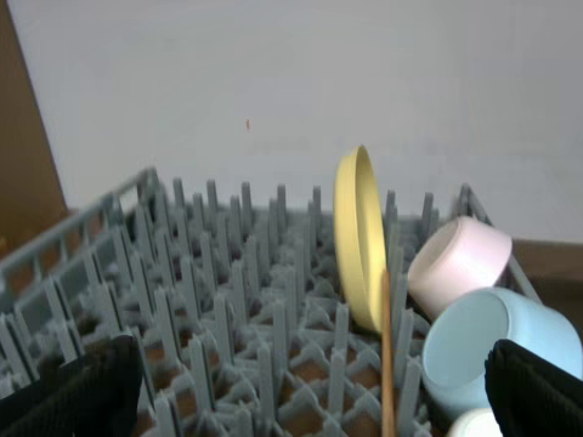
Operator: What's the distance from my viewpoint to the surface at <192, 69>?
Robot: roughly 0.597 metres
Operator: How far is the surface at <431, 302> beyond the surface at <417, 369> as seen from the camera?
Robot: roughly 0.106 metres
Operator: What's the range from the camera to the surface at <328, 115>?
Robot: roughly 0.585 metres
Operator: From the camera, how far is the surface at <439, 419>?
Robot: roughly 0.284 metres
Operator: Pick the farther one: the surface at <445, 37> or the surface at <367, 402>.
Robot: the surface at <445, 37>
